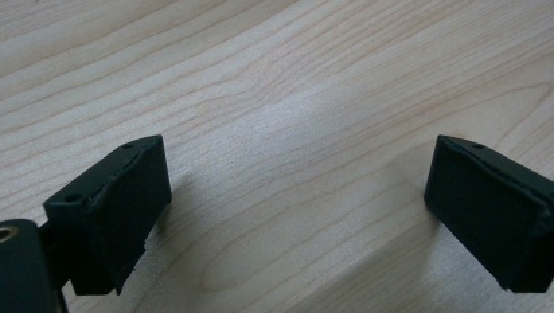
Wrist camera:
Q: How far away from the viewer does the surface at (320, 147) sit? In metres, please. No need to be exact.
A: Around 0.11 m.
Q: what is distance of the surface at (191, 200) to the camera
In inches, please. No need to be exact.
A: Around 4 in.
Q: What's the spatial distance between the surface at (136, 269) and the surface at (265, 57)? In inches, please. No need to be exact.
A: Around 4 in.
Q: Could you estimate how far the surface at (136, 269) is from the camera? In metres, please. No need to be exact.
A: Around 0.09 m.
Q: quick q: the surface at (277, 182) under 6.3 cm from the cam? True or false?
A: False.
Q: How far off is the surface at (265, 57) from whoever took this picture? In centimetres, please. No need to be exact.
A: Around 13 cm.
